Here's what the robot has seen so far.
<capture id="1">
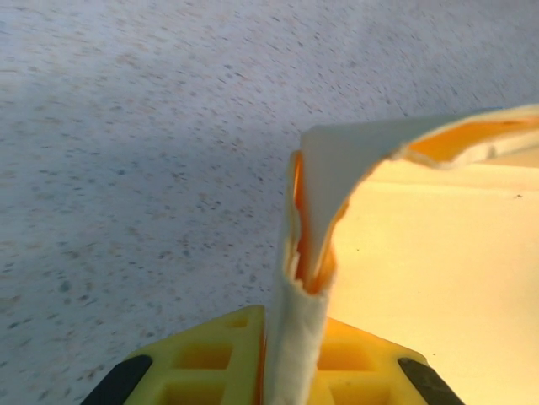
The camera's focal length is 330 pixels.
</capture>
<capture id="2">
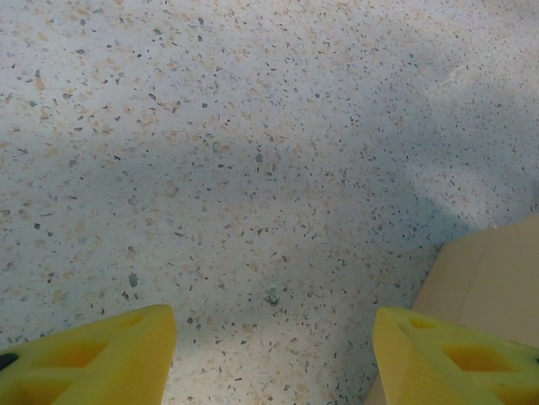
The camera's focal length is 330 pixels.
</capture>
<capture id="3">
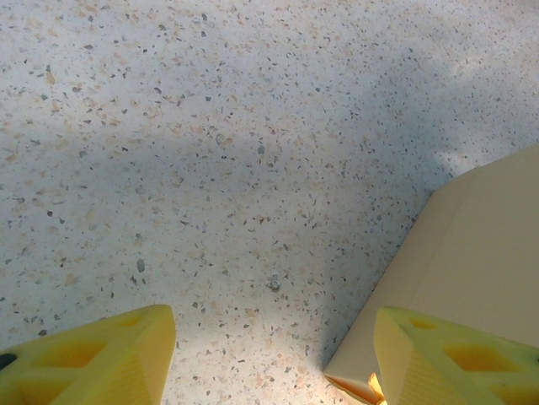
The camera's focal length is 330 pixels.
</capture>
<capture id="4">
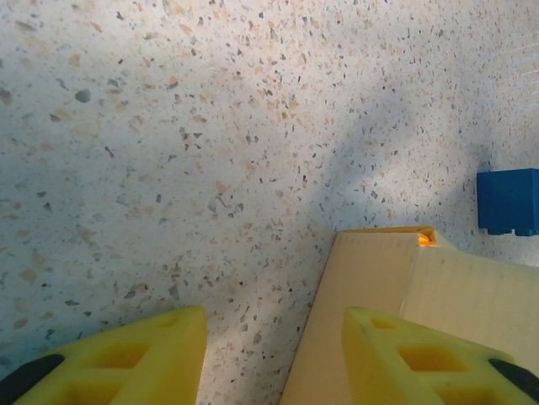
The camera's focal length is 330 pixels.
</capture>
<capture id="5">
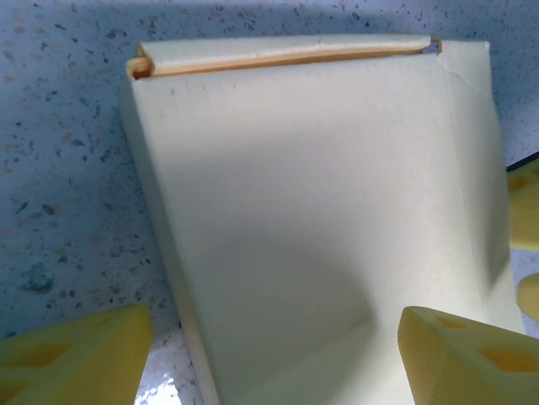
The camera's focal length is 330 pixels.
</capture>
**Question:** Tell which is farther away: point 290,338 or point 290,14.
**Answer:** point 290,14

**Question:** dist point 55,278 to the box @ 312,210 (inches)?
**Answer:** ~3.0 inches

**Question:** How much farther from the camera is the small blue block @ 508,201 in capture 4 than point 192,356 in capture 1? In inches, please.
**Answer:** 5.5 inches

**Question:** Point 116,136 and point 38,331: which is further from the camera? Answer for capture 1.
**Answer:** point 116,136

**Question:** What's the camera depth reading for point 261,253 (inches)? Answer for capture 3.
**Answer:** ~6.5 inches

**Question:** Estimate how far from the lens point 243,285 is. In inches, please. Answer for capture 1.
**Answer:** ~6.5 inches

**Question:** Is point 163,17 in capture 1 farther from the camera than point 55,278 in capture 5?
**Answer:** yep

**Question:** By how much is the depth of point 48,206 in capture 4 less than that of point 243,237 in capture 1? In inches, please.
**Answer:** 4.0 inches

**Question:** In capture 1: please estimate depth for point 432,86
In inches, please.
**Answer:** ~11.4 inches

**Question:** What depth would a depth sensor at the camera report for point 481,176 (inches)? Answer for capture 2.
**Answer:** ~10.1 inches

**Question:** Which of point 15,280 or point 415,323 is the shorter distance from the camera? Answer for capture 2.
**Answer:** point 415,323

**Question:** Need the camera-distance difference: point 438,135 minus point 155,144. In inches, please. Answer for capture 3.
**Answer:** ~3.6 inches

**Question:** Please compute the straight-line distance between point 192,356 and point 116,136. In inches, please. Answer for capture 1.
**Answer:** ~6.0 inches

